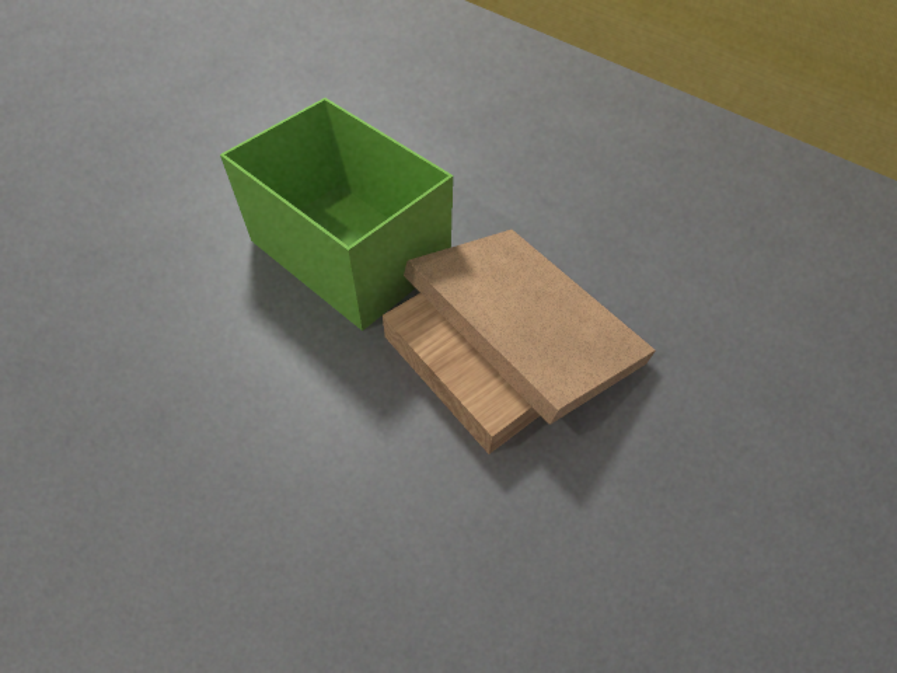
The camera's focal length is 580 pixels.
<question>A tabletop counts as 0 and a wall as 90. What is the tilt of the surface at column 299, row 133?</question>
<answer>approximately 90°</answer>
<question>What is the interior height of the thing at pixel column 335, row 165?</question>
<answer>approximately 3.6 in</answer>
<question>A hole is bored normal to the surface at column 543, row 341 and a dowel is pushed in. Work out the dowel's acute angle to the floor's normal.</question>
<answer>approximately 17°</answer>
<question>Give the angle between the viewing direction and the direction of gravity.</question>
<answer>approximately 35°</answer>
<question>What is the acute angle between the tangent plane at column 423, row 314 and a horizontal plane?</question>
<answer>approximately 0°</answer>
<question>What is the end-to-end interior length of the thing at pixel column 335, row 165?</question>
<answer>approximately 5.6 in</answer>
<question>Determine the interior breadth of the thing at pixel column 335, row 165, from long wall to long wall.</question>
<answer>approximately 4.0 in</answer>
